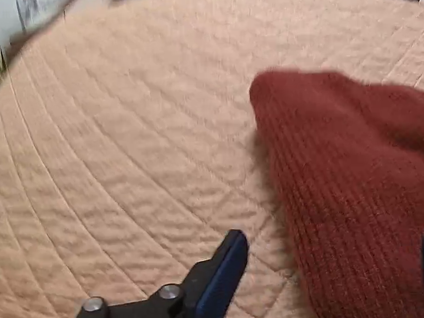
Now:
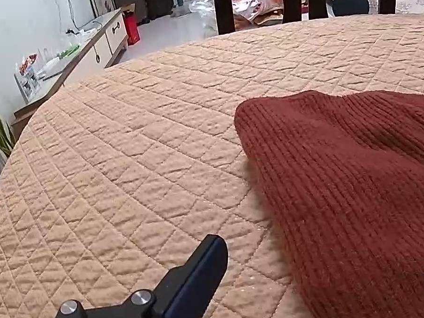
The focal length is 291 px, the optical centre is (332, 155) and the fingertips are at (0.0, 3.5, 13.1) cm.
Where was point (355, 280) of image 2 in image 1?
[373, 298]
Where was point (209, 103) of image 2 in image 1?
[221, 60]
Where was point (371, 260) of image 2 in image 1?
[391, 279]
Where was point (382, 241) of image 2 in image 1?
[402, 259]
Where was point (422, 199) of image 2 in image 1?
out of view
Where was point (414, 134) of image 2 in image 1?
out of view
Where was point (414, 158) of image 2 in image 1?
out of view
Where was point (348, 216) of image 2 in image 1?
[370, 225]
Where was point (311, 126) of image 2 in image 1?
[339, 110]
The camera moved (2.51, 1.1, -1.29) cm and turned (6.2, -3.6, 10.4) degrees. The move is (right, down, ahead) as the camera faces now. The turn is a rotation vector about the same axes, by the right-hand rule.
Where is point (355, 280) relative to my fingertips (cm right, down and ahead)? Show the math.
Same point in image 1: (373, 298)
Lens distortion: large, but it mostly cancels out here
Without the rotation = (373, 298) rotated by (-6.2, 3.6, -10.4) degrees = (425, 329)
Disparity in x = 425 - 355 = 70 px
Pixels from centre = 425 - 332 = 93 px
Depth = (focal length · move right - pixels from centre · move ahead) / disparity = (291 · 2.51 - 93 · (-1.29)) / 70 = (730.41 - (-119.97)) / 70 = 850.38 / 70 = 12.1 cm
Right of the camera ≈ 1.0 cm
Down from the camera ≈ 5.6 cm
Offset = (right, down, depth) - fingertips = (1.0, 5.6, 12.1) - (0.0, 3.5, 13.1) = (1.0, 2.1, -1.0) cm
Between the fingers? maybe
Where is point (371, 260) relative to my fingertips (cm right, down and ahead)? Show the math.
Same point in image 1: (391, 279)
Lens distortion: large, but it mostly cancels out here
Without the rotation = (391, 279) rotated by (-6.2, 3.6, -10.4) degrees = (440, 305)
Disparity in x = 440 - 371 = 69 px
Pixels from centre = 440 - 332 = 108 px
Depth = (focal length · move right - pixels from centre · move ahead) / disparity = (291 · 2.51 - 108 · (-1.29)) / 69 = (730.41 - (-139.32)) / 69 = 869.73 / 69 = 12.6 cm
Right of the camera ≈ 1.8 cm
Down from the camera ≈ 4.8 cm
Offset = (right, down, depth) - fingertips = (1.8, 4.8, 12.6) - (0.0, 3.5, 13.1) = (1.8, 1.3, -0.5) cm
Between the fingers? maybe
